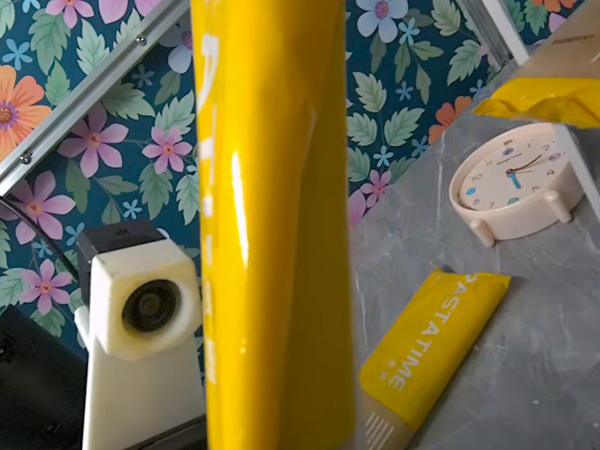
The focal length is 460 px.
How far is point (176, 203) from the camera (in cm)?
69.6
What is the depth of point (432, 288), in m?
0.455
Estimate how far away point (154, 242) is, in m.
0.170
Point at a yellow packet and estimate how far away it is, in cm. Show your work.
Pixel: (411, 367)
Edge pixels: (378, 344), (445, 387)
Size in the image = √((445 - 378)² + (387 - 344)²) = 80 px
Physical size ≈ 7.2 cm
Depth = focal length · physical size / size in the image = 460 · 7.2 / 80 = 41.4 cm
